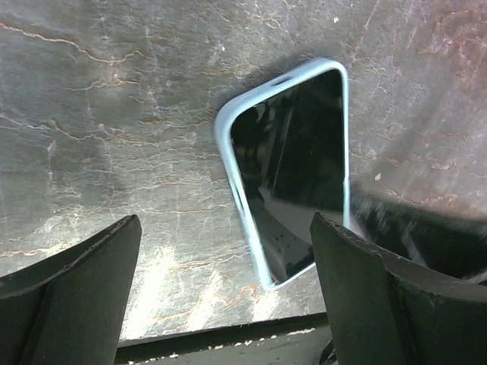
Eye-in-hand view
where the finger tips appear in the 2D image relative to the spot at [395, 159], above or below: below
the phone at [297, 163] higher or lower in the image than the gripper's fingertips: higher
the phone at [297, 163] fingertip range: 7 cm
